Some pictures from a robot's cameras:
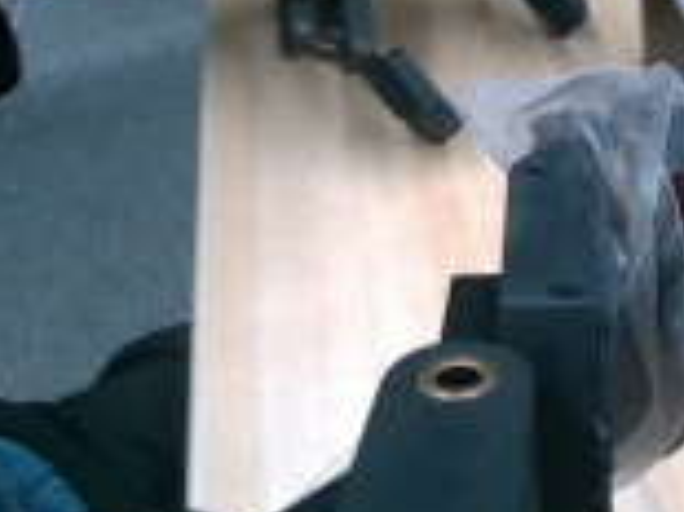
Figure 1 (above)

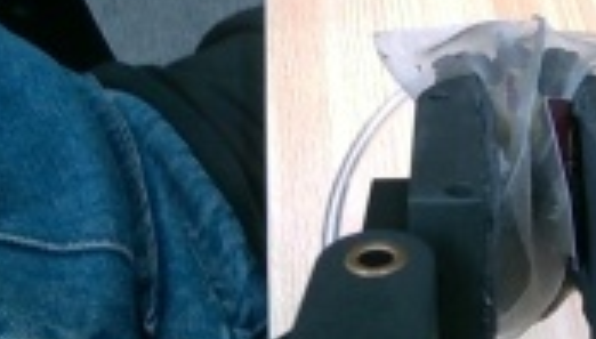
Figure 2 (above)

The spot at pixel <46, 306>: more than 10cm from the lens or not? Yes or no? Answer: yes
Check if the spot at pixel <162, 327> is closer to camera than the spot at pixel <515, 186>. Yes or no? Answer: no
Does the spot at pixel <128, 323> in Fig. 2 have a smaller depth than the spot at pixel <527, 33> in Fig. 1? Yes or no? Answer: yes
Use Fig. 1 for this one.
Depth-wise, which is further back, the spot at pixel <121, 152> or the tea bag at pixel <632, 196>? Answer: the spot at pixel <121, 152>
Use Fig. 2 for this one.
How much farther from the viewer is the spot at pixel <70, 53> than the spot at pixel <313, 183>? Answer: 27.5cm
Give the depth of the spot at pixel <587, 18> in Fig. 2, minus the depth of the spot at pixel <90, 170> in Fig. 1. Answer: -120.4cm
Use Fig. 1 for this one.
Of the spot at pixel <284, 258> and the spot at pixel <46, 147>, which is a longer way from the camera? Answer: the spot at pixel <46, 147>
